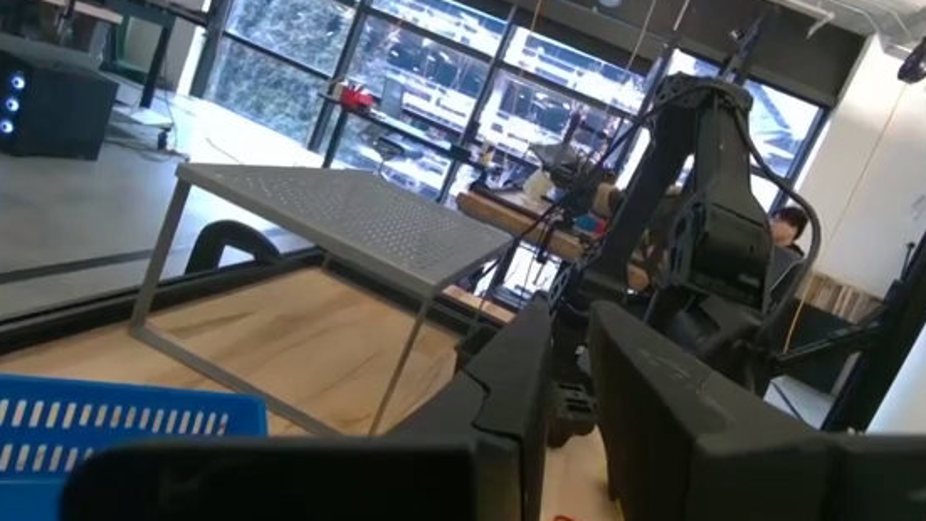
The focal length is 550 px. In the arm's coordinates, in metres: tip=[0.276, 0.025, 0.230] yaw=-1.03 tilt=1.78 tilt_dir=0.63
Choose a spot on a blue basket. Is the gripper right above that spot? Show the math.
Blue basket: at (56, 419)
Spot straight below the gripper: below the image
Offset right in the image ~ -0.202 m
Offset up in the image ~ 0.173 m
Image right, in the arm's axes = (cos(yaw), sin(yaw)) = (cos(-1.03), sin(-1.03)) = (0.515, -0.857)
Image up, in the arm's axes = (-sin(yaw), cos(yaw)) = (0.857, 0.515)
Move = offset right * image right + offset up * image up = -0.202 * (0.515, -0.857) + 0.173 * (0.857, 0.515) = (0.044, 0.262) m
Goal = tip + move = (0.276, 0.025) + (0.044, 0.262) = (0.320, 0.287) m
Length of the move = sqrt(0.044**2 + 0.262**2) = 0.266 m
Lined up (within 0.02 m)? 0.266 >= 0.02, so no
